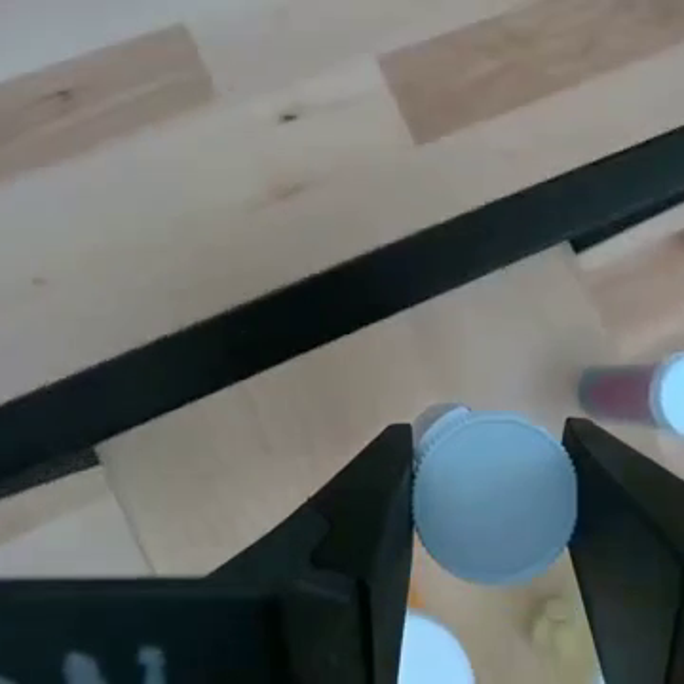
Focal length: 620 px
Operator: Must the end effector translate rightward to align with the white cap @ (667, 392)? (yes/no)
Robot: Yes.
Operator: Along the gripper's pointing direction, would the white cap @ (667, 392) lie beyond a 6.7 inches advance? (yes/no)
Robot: No.
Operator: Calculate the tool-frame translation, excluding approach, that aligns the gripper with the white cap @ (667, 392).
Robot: 2.7 inches right; 1.1 inches down.
